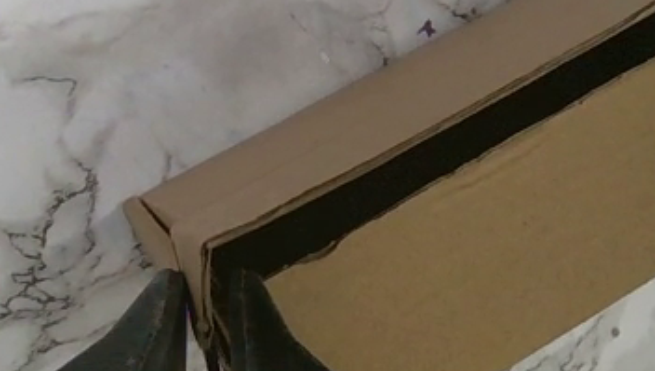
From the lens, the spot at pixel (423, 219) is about 15.9 centimeters away.
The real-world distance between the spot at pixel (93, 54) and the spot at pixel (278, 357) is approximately 15.4 centimeters.
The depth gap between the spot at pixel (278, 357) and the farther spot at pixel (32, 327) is 13.0 centimeters.
